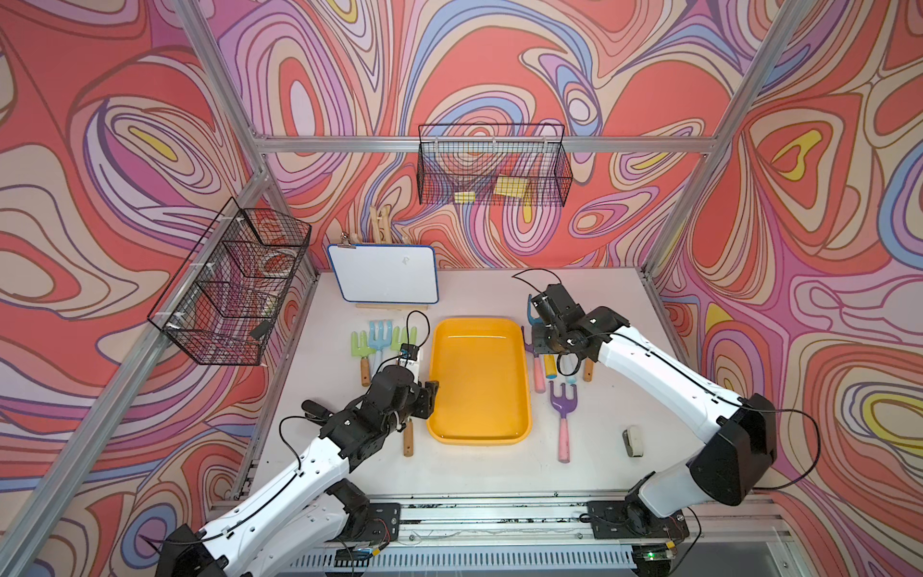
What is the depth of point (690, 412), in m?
0.46
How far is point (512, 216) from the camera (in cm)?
111.6
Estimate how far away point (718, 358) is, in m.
0.93
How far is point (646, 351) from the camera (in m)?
0.51
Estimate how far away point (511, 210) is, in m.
1.10
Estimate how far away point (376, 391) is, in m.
0.59
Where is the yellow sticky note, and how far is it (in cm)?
(507, 186), 91.0 cm
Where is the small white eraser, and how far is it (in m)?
(633, 443), 0.827 m
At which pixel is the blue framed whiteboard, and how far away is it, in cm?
(403, 274), 99.4 cm
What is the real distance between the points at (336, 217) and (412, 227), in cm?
23.6
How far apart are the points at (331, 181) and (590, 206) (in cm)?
77.3
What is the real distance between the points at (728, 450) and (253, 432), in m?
1.02
